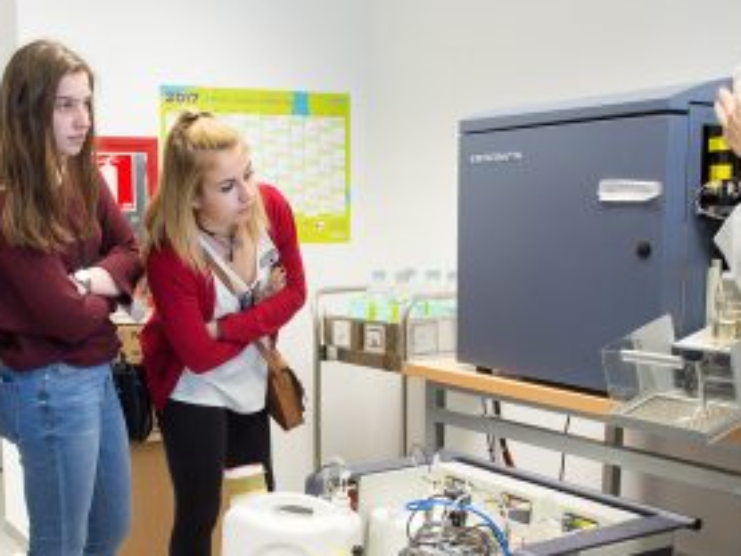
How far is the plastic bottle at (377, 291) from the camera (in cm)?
316.4
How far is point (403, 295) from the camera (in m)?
3.31
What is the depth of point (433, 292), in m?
3.22
